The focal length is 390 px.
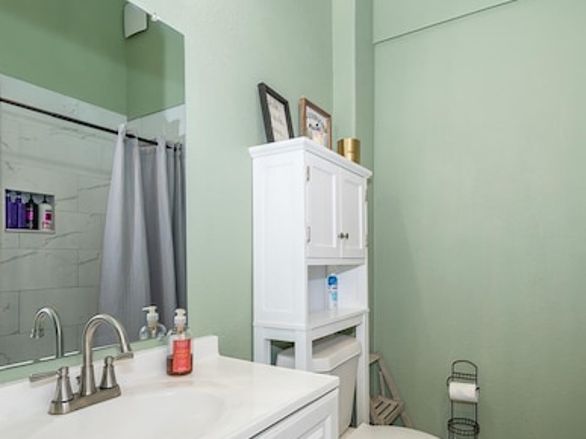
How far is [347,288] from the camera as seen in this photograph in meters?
1.90

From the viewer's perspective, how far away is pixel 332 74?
7.25ft

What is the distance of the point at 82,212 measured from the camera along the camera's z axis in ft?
3.38

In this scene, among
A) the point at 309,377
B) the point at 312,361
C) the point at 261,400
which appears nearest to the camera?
the point at 261,400

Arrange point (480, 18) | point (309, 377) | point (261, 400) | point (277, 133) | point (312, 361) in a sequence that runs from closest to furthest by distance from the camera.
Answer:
point (261, 400), point (309, 377), point (312, 361), point (277, 133), point (480, 18)

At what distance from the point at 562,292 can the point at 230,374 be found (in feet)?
5.23

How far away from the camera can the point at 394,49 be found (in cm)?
230

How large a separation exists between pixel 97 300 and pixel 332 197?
94 centimetres

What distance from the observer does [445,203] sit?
2056 mm

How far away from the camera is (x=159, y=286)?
3.84 feet

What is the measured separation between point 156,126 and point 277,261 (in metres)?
0.60

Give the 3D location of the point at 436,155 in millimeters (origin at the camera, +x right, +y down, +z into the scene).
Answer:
(784, -337, 2106)

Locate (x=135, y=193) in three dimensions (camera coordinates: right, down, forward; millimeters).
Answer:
(-449, -68, 1152)

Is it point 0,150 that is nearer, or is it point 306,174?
point 0,150

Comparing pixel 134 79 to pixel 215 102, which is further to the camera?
pixel 215 102

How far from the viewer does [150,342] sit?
44.2 inches

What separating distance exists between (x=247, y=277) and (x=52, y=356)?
0.70 m

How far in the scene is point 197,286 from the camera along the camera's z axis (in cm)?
128

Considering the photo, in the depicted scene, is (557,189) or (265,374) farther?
(557,189)

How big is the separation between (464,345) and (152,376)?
157cm

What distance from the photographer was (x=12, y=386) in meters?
0.83

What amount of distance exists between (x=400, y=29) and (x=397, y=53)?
0.41 ft

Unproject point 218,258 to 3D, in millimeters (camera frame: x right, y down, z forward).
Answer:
(-256, 142, 1361)
